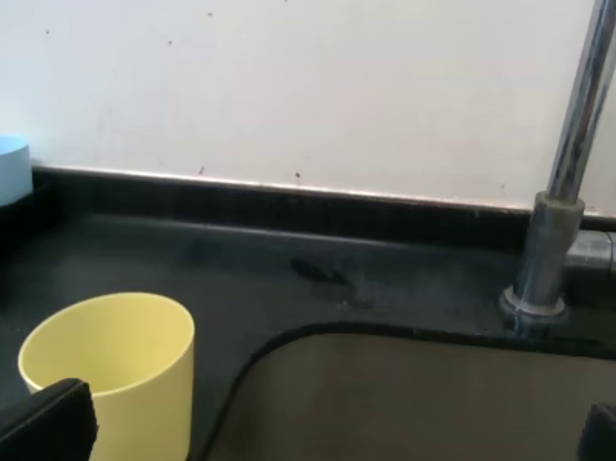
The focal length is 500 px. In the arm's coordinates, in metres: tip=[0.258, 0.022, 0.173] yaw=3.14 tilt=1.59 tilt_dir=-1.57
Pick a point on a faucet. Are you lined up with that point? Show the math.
Faucet: at (563, 246)
Where the gripper would land if it went straight down: below the picture
Offset right in the picture ≈ 0.169 m
Offset up in the picture ≈ 0.272 m
Picture right, in the arm's axes = (cos(yaw), sin(yaw)) = (cos(3.14), sin(3.14)) = (-1.000, 0.002)
Picture up, in the arm's axes = (-sin(yaw), cos(yaw)) = (-0.002, -1.000)
Move = offset right × picture right + offset up × picture up = 0.169 × (-1.000, 0.002) + 0.272 × (-0.002, -1.000) = (-0.170, -0.272) m
New position = tip + move = (0.258, 0.022) + (-0.170, -0.272) = (0.088, -0.250) m
Length of the move = √((-0.170)² + (-0.272)²) = 0.321 m
Lined up (within 0.02 m)? 0.321 ≥ 0.02, so no
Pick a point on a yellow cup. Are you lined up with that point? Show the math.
Yellow cup: at (115, 343)
Where the gripper would land if it went straight down: below the picture
Offset right in the picture ≈ -0.125 m
Offset up in the picture ≈ 0.150 m
Picture right, in the arm's axes = (cos(yaw), sin(yaw)) = (cos(3.14), sin(3.14)) = (-1.000, 0.002)
Picture up, in the arm's axes = (-sin(yaw), cos(yaw)) = (-0.002, -1.000)
Move = offset right × picture right + offset up × picture up = -0.125 × (-1.000, 0.002) + 0.150 × (-0.002, -1.000) = (0.125, -0.150) m
New position = tip + move = (0.258, 0.022) + (0.125, -0.150) = (0.383, -0.128) m
Length of the move = √(0.125² + (-0.150)²) = 0.195 m
Lined up (within 0.02 m)? 0.195 ≥ 0.02, so no
